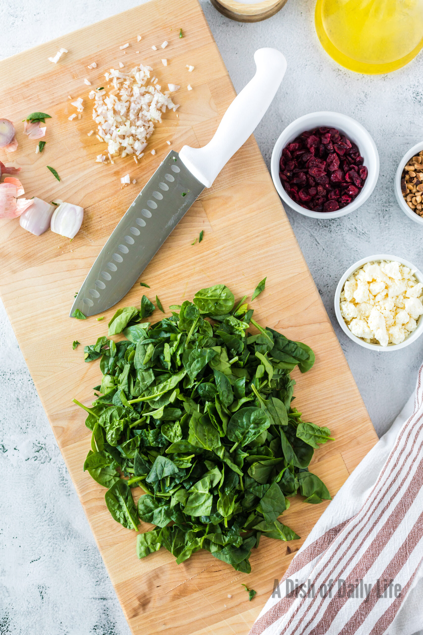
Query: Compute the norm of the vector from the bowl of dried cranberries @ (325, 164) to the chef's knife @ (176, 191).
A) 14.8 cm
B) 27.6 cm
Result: A
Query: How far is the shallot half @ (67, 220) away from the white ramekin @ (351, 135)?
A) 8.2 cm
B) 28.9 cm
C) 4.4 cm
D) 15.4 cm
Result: B
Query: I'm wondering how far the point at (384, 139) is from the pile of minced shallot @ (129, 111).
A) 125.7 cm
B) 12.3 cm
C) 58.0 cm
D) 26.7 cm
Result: D
